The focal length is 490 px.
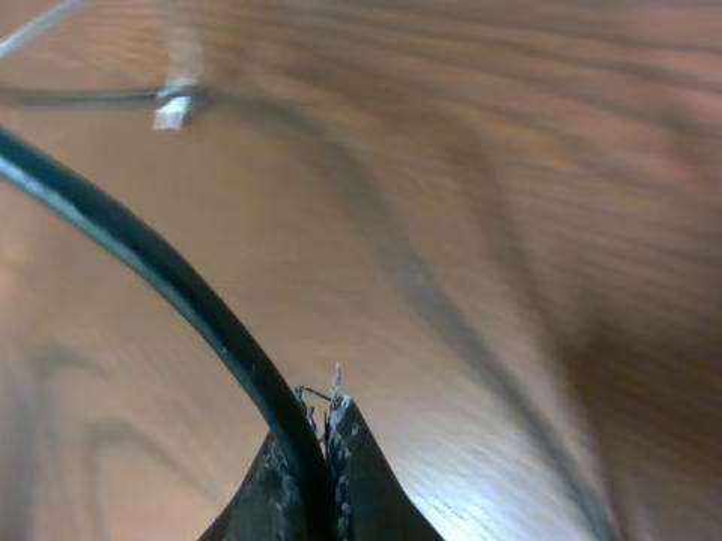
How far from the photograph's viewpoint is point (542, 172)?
17.7cm

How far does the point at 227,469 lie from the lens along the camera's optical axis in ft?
0.69

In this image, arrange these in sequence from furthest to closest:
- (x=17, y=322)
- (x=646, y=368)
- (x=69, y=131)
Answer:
(x=69, y=131) > (x=17, y=322) > (x=646, y=368)

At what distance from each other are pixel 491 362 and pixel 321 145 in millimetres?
132

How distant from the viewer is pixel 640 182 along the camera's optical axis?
0.525 feet

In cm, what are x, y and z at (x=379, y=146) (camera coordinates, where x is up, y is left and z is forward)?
(5.5, -0.8, 21.9)

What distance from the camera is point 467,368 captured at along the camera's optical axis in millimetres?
170

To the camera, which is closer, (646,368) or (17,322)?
(646,368)

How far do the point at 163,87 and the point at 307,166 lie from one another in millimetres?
178

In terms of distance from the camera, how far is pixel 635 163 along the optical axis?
0.532 feet

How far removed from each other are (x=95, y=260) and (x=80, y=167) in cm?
10.9

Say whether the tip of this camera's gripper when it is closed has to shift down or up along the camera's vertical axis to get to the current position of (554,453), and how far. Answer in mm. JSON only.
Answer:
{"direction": "down", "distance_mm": 19}

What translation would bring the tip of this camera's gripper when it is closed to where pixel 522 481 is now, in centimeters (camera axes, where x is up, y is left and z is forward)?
(-2.9, -5.8, 5.7)

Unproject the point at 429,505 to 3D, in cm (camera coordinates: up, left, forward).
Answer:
(-7.7, -2.2, 16.3)

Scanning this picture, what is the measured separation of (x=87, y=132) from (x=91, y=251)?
0.13 m

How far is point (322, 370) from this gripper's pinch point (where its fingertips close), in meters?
0.10

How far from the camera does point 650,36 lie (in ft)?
0.56

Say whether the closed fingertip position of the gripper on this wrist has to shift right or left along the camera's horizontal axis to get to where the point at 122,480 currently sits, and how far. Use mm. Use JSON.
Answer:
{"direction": "left", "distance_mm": 114}

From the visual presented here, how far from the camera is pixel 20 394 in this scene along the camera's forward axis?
1.068 ft

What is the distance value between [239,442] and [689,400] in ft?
0.53

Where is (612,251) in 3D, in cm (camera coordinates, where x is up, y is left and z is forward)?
(0.6, -7.7, 15.8)

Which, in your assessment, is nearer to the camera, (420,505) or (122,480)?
(420,505)

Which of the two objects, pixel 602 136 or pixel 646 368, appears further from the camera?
pixel 602 136

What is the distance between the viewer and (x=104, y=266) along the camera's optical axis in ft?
1.03

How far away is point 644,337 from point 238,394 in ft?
0.52

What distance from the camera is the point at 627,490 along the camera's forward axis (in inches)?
5.44

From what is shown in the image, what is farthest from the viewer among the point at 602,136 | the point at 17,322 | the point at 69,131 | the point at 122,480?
the point at 69,131
